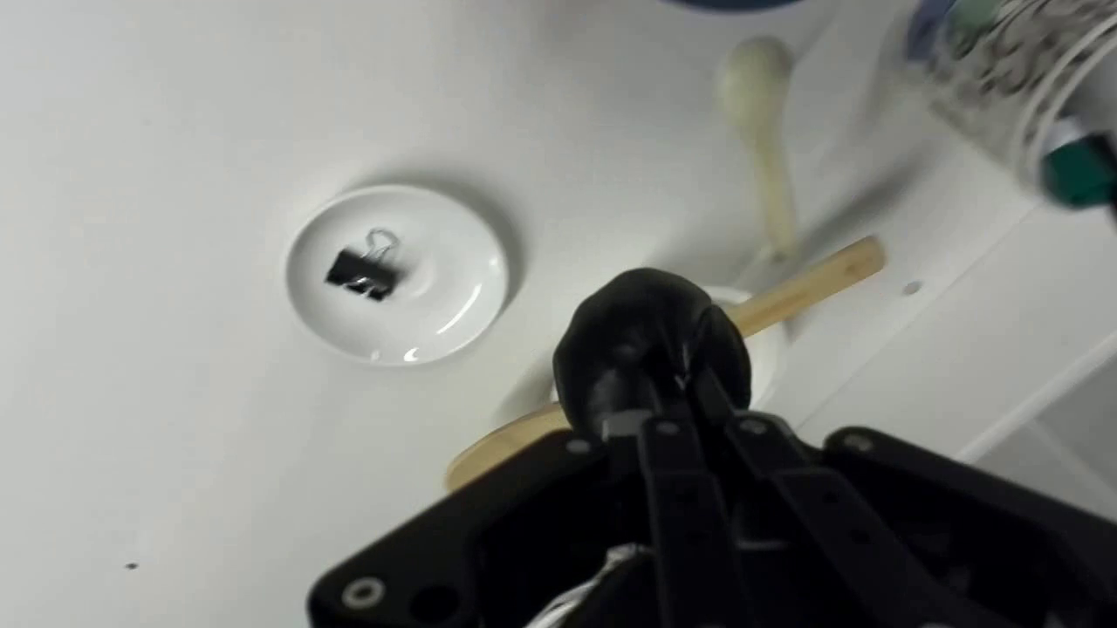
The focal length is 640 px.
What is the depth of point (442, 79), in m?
0.313
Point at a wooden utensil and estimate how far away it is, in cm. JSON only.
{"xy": [802, 287], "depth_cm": 39.5}
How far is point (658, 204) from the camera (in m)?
0.392
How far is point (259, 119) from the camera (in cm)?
30.4
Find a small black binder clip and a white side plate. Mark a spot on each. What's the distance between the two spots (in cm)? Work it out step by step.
Small black binder clip: pixel (361, 276), depth ~ 36.4 cm
White side plate: pixel (450, 253), depth ~ 37.5 cm
Difference in the image plane ~ 5.1 cm
Depth difference = 37.5 - 36.4 = 1.1 cm
Total distance = sqrt(difference in the image plane**2 + depth difference**2) = sqrt(5.1**2 + 1.1**2) = 5.2 cm
